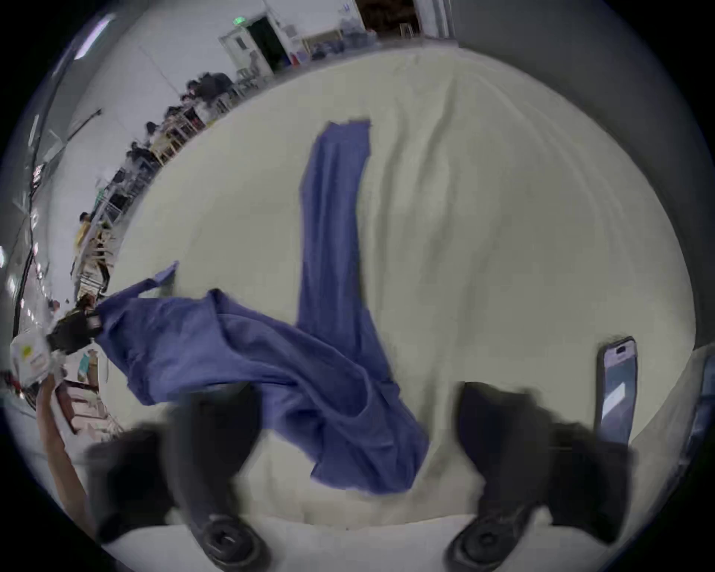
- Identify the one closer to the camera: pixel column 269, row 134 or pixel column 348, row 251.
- Pixel column 348, row 251
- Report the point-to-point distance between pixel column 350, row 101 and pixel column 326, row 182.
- 10.7 inches
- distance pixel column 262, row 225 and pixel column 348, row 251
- 5.3 inches
